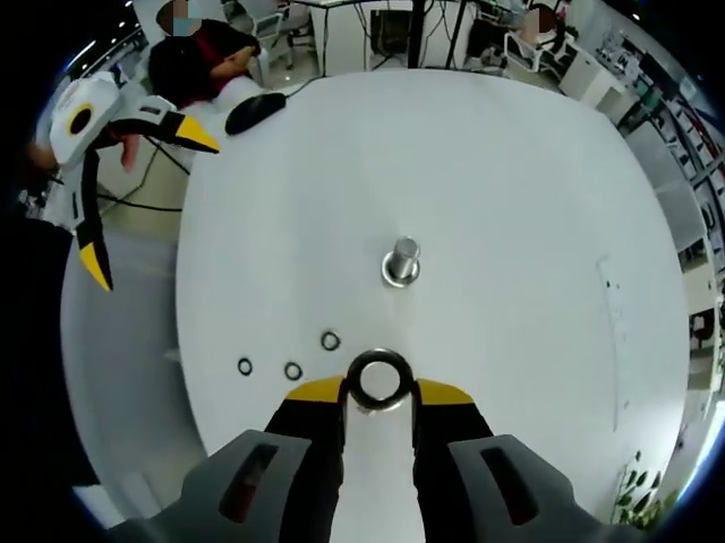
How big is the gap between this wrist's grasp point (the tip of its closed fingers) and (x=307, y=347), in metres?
0.111

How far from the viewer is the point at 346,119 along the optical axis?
0.290m

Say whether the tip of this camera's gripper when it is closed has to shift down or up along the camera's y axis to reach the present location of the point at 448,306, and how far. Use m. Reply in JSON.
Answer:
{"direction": "up", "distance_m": 0.034}

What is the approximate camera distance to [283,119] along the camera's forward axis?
0.295m

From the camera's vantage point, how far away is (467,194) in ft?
0.844

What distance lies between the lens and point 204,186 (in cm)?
26.8

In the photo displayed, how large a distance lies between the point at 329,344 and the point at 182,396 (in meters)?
0.211

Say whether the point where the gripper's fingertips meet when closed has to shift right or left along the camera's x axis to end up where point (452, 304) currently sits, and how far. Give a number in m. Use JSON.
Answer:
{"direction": "right", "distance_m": 0.076}

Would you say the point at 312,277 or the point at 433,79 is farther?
the point at 433,79

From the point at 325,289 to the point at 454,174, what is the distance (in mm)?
204

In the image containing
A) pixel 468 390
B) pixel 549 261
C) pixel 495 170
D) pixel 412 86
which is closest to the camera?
pixel 468 390

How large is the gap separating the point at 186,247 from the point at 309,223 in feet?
0.577

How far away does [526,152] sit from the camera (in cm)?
28.1

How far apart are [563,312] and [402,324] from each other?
0.203 meters

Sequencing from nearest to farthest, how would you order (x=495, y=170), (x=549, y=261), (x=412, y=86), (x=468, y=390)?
1. (x=468, y=390)
2. (x=549, y=261)
3. (x=495, y=170)
4. (x=412, y=86)

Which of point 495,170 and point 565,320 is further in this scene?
point 495,170

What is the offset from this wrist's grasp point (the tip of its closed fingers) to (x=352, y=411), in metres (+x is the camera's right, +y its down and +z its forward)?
(-0.021, 0.064, 0.075)

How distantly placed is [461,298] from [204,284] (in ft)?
0.931

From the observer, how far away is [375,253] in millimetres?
239

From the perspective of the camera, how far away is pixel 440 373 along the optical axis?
0.209m

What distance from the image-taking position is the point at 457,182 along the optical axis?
261 mm

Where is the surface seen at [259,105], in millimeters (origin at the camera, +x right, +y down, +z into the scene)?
(-174, -269, 276)

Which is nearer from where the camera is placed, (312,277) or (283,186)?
(312,277)

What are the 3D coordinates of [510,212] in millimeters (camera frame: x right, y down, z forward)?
(170, -80, 252)

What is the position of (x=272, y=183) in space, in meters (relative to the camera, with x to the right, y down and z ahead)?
(-0.121, -0.115, 0.263)

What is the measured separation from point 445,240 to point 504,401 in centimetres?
18.4

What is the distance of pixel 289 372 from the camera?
0.690ft
